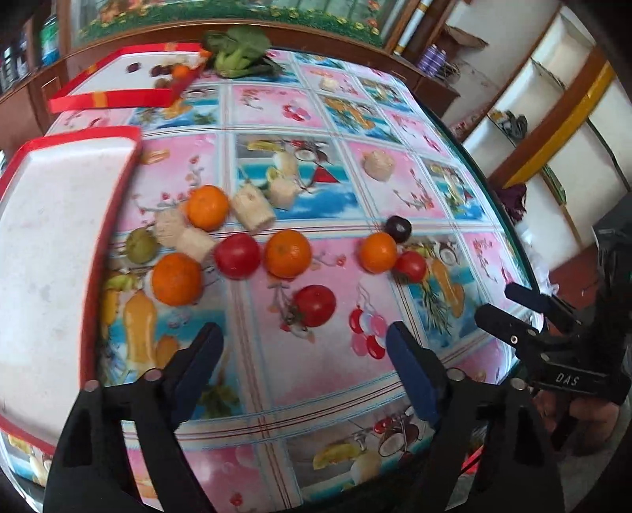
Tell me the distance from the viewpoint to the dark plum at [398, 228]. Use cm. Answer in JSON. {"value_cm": 22.5}
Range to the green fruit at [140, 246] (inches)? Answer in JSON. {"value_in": 5.7}
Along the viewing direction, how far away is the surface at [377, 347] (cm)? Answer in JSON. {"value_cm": 18.2}
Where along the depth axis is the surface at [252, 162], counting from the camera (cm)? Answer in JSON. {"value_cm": 23.8}
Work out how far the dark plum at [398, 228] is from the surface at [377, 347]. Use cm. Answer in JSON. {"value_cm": 11.5}
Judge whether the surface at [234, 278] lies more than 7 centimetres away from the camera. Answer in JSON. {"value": true}
